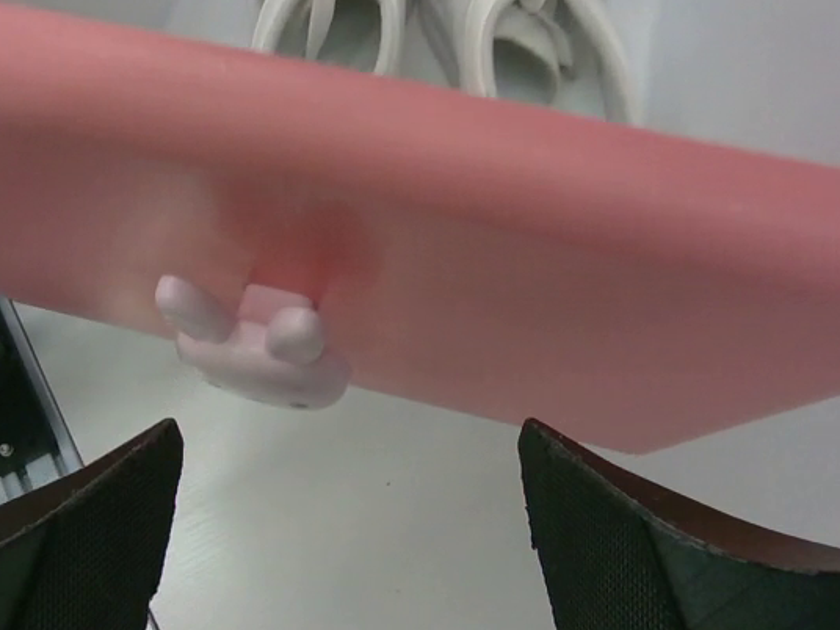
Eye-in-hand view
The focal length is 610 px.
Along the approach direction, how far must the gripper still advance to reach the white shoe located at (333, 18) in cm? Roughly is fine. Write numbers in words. nineteen centimetres
